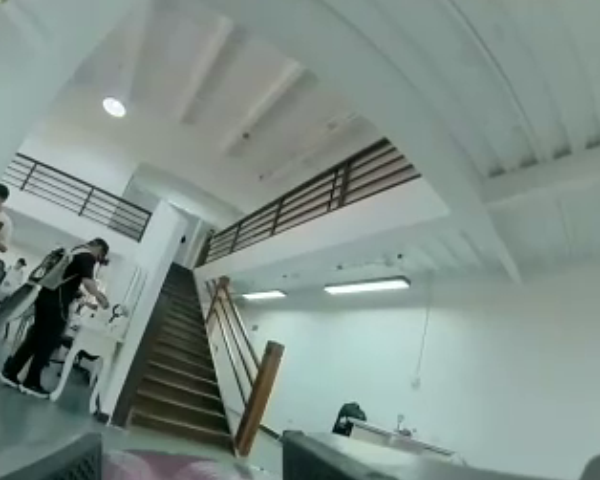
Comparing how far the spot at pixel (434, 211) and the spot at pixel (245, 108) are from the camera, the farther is the spot at pixel (245, 108).
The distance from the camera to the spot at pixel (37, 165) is 4.69 metres.
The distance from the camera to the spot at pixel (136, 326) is 2.15 metres.
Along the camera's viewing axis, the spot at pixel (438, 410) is 2.66 metres out.
